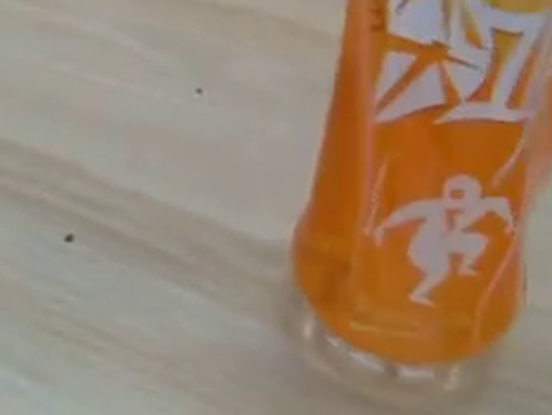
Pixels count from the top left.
By my estimate, the point at (221, 150) is 32.8 cm from the camera.
Seen from the camera, of the point at (105, 356) and the point at (221, 29) the further one is the point at (221, 29).
Measured from the camera, the farther of the point at (162, 266) and the point at (323, 69) is the point at (323, 69).
The distance from the camera to the point at (117, 226) is 29.3 cm.
The distance from the point at (117, 226) to the point at (323, 69) is 13.8 cm.
